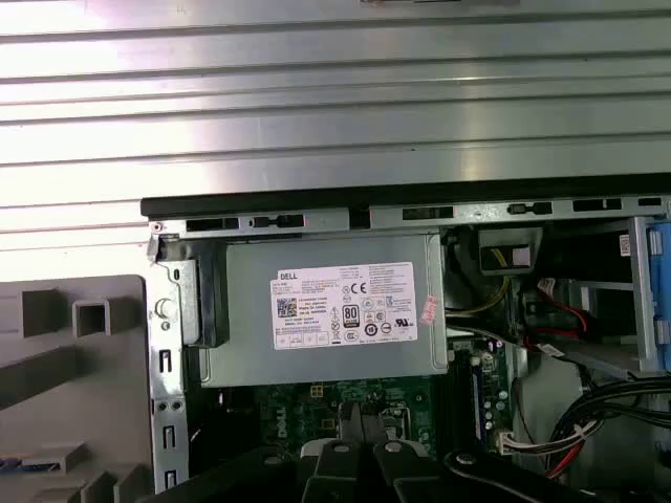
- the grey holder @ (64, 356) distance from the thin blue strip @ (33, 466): 9.1 cm
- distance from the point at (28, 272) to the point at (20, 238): 3.3 cm
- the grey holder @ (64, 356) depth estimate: 35.5 cm
